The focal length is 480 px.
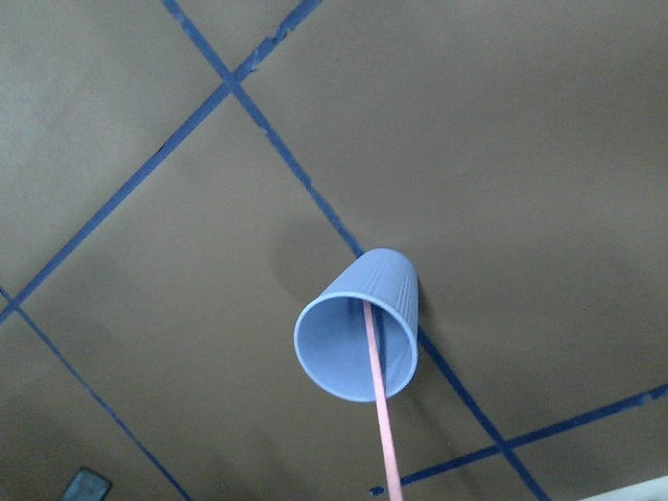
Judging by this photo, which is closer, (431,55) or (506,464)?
(431,55)

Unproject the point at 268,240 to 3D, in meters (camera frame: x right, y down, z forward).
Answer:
(-0.059, -0.007, 0.428)

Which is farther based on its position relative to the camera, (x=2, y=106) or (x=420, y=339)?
(x=2, y=106)

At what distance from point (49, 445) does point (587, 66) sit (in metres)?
0.744

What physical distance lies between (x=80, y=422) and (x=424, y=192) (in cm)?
52.2

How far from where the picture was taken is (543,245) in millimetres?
361

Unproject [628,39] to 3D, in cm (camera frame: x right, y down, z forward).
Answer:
(18.3, -13.1, 29.9)

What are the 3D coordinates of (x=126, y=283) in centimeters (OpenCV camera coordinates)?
(-21.3, 3.5, 49.4)

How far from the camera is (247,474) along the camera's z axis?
1.816 feet

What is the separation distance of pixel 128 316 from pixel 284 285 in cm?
18.9

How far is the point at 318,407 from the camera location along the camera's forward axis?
19.10 inches

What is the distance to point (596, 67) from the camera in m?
0.310

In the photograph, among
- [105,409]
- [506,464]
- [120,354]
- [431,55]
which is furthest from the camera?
[105,409]

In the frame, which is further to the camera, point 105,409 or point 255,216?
point 105,409

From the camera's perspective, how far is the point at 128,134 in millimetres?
426

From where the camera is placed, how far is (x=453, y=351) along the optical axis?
0.417 m

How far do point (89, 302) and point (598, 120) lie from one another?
504 millimetres

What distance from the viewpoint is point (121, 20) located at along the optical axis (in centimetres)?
38.7

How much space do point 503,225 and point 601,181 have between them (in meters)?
0.071

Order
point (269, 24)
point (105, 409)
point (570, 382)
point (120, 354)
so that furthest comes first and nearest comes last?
point (105, 409) → point (120, 354) → point (570, 382) → point (269, 24)

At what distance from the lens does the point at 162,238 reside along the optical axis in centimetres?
46.0

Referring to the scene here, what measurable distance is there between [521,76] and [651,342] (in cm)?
22.4

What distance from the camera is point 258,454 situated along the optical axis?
0.536m
